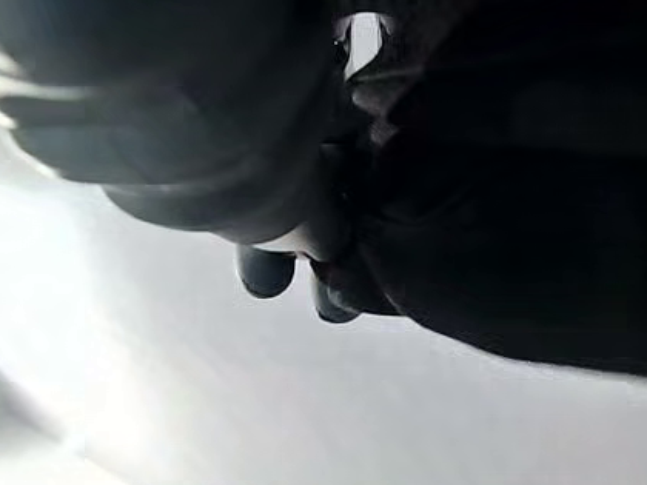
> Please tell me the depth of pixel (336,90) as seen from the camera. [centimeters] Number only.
7.0
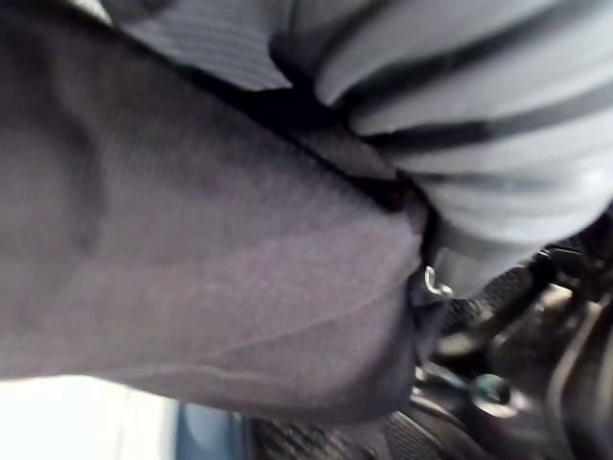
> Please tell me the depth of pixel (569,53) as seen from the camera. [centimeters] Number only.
3.9
